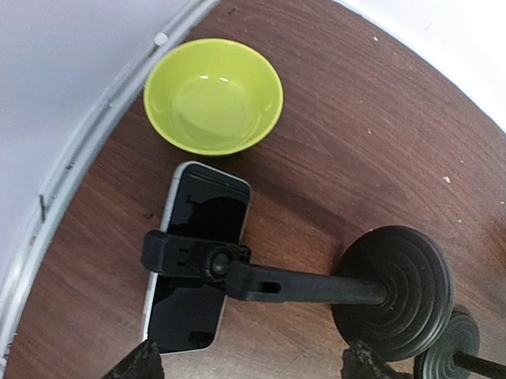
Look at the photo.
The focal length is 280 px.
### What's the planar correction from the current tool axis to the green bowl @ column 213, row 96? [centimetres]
left: 3.8; up: 8.1

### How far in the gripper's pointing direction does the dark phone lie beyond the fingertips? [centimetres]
12.5

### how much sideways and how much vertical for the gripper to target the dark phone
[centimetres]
left: 3.1; up: 0.8

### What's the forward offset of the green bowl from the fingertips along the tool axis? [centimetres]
21.3

